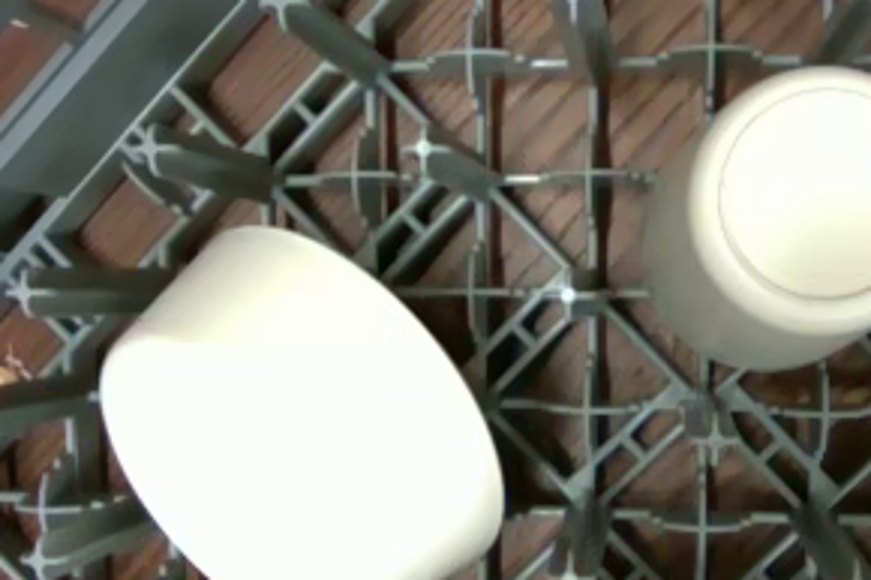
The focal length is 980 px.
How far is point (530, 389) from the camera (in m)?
0.34
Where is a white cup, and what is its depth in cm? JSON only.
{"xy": [301, 437], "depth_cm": 23.3}
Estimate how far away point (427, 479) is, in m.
0.25
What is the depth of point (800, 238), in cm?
21.3
